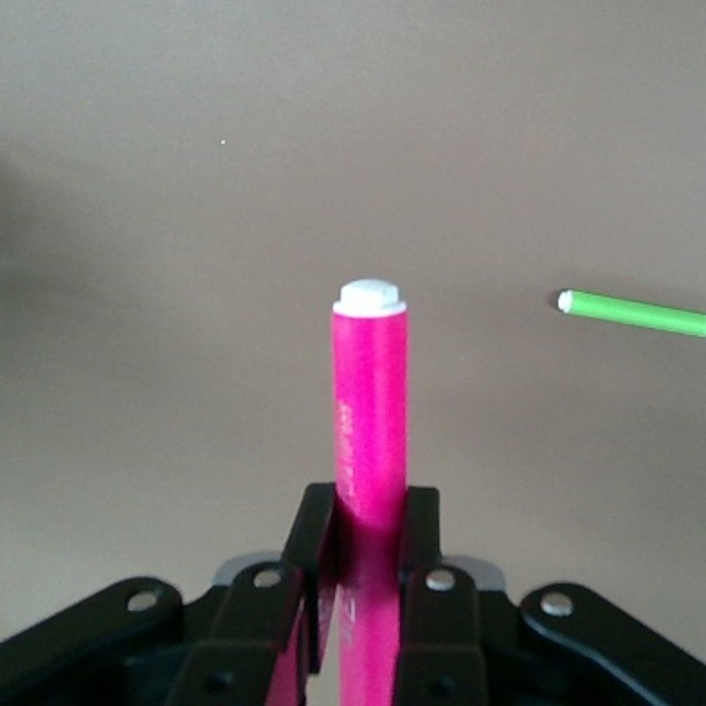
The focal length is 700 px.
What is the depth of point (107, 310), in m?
0.490
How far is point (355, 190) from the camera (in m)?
0.460
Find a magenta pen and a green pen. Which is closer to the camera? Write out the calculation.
Magenta pen: pixel (368, 328), depth ≈ 14.0 cm
Green pen: pixel (604, 308), depth ≈ 46.0 cm
Comparison: 14.0 < 46.0
Answer: magenta pen
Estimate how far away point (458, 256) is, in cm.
46.7
